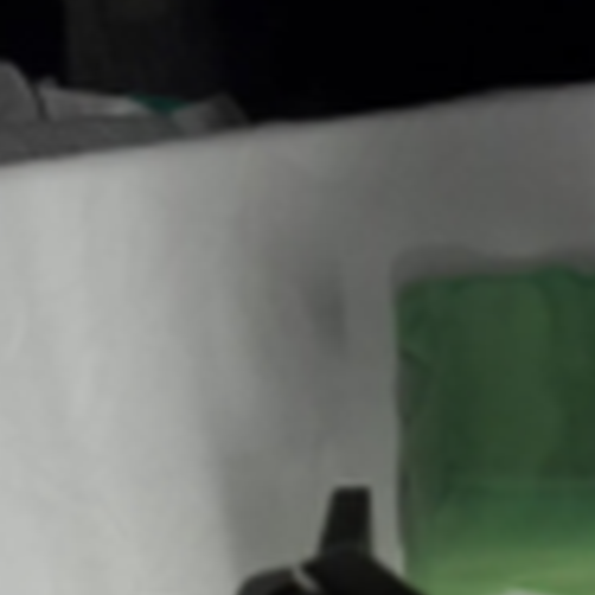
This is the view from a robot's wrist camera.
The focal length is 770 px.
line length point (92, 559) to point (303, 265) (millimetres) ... 108
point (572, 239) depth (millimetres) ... 205
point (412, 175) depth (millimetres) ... 210
